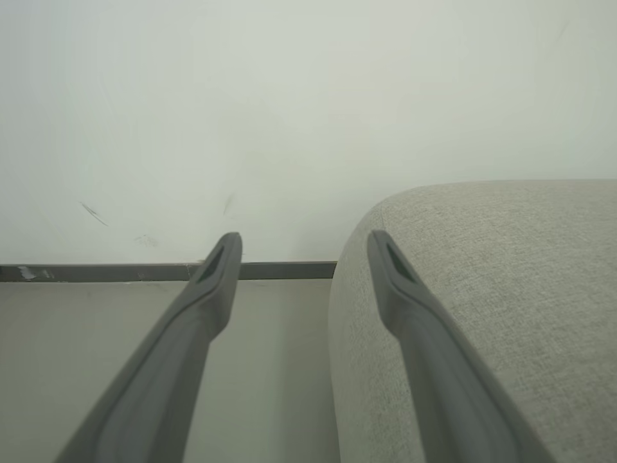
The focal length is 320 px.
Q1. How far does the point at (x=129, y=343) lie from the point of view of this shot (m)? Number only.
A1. 0.577

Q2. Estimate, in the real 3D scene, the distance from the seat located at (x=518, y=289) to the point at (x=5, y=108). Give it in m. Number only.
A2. 0.765

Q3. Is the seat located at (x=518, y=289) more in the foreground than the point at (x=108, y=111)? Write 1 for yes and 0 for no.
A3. 1

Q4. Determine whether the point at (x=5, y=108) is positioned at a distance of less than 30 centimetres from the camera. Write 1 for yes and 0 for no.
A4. 0

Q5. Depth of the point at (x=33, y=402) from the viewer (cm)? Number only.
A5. 46.7

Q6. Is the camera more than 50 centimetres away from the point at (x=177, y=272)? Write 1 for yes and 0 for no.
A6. 1

